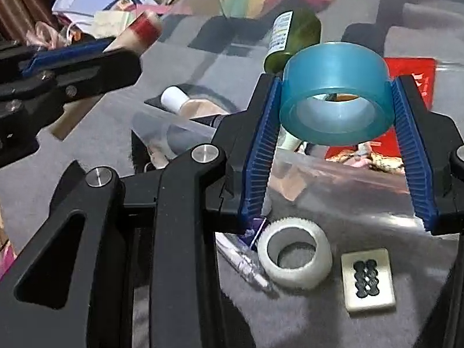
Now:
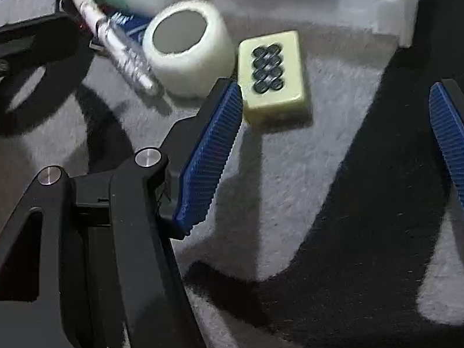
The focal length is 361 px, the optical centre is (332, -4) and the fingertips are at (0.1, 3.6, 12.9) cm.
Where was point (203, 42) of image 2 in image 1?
[315, 262]
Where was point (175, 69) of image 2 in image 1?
[291, 280]
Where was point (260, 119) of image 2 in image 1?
[358, 312]
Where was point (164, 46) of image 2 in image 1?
[280, 261]
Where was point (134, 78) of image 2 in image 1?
[251, 277]
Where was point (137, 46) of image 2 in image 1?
[251, 252]
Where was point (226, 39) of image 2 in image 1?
[330, 252]
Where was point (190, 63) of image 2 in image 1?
[305, 279]
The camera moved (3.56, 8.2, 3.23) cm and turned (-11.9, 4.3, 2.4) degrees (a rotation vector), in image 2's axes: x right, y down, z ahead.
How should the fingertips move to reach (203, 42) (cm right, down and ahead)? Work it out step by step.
In image 1: (315, 262)
Lens distortion: too large to triangulate
Depth ≈ 13.6 cm
Right of the camera ≈ -5.1 cm
Down from the camera ≈ 1.8 cm
From the fingertips = (right, down, depth) - fingertips = (-5.1, 1.8, 13.6) - (0.1, 3.6, 12.9) = (-5.2, -1.8, 0.7) cm
Is that point where the fingertips would close? no
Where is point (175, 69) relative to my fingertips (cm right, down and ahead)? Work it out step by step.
In image 1: (291, 280)
Lens distortion: too large to triangulate
Depth ≈ 13.2 cm
Right of the camera ≈ -6.3 cm
Down from the camera ≈ 2.9 cm
From the fingertips = (right, down, depth) - fingertips = (-6.3, 2.9, 13.2) - (0.1, 3.6, 12.9) = (-6.4, -0.7, 0.3) cm
Is that point where the fingertips would close? no
